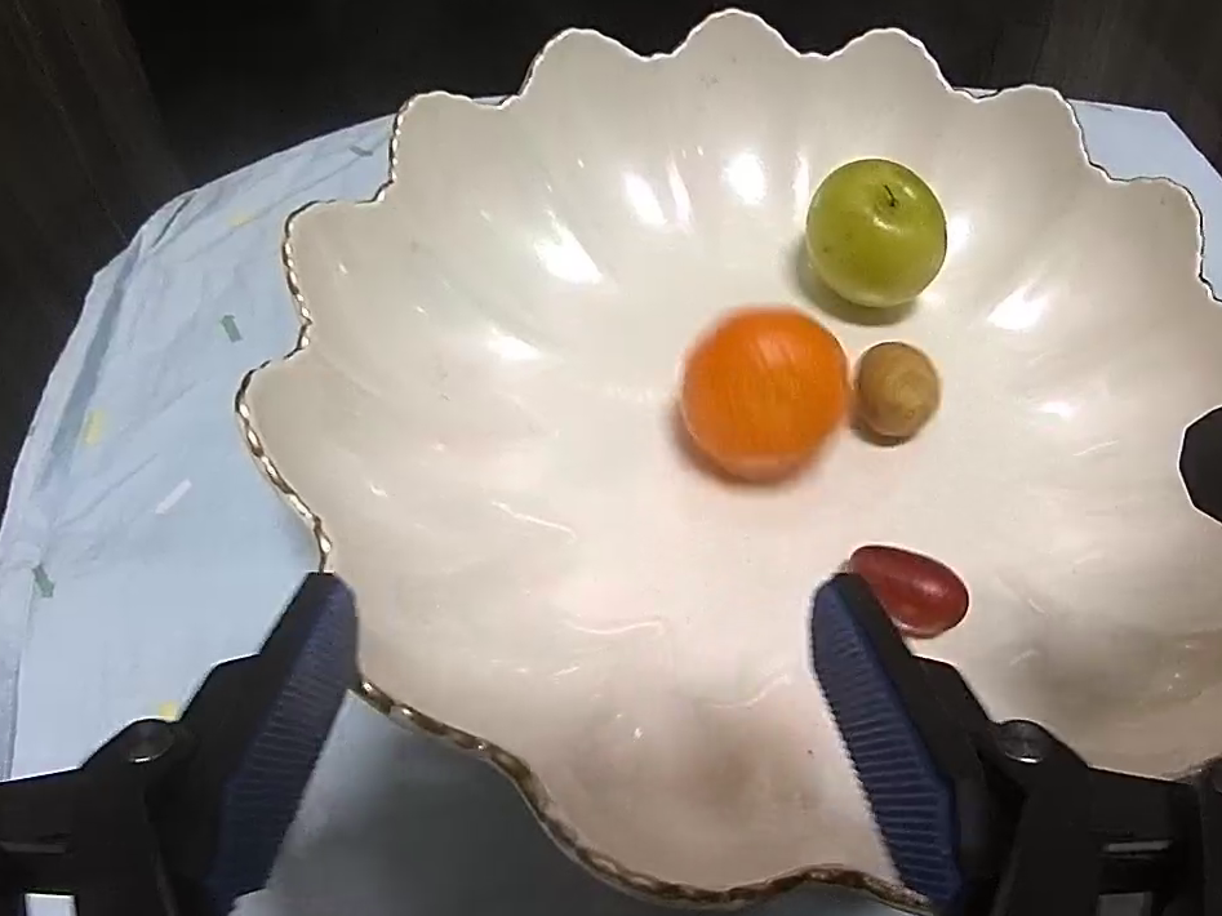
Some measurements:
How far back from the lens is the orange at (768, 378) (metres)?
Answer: 0.204 m
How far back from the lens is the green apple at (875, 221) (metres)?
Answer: 0.228 m
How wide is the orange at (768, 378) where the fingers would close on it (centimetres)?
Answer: 4.8 cm
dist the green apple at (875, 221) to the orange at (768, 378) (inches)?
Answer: 2.7 in
